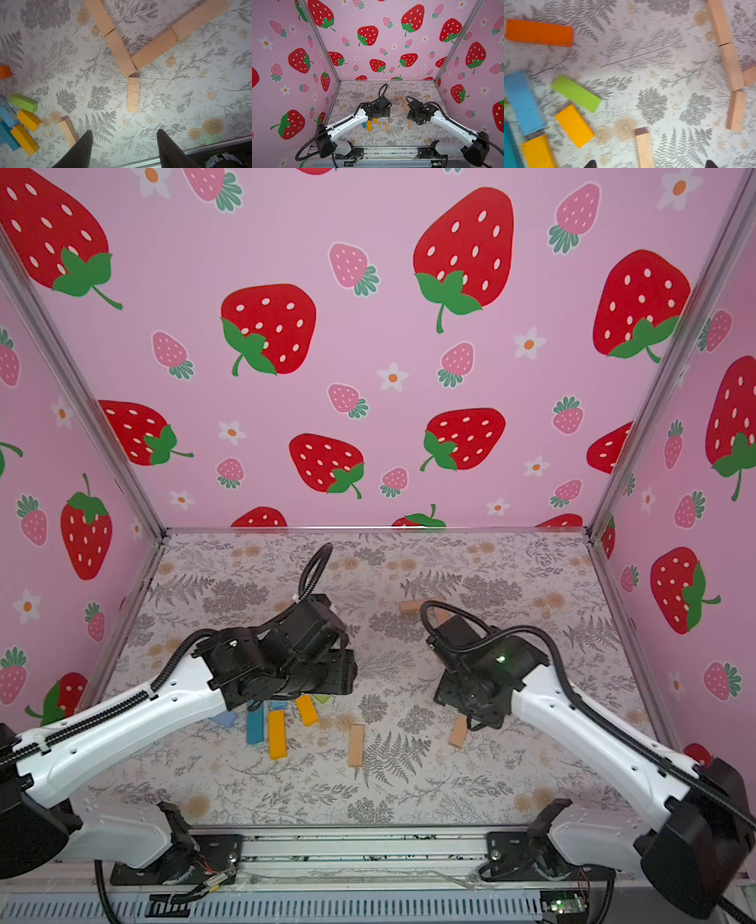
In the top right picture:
- The painted blocks at (522, 107) — real length? Give it in mm.
- 86 millimeters.
- How far is the painted blocks at (522, 107) from me, looking through this camera? Give it in mm.
- 225 millimeters.
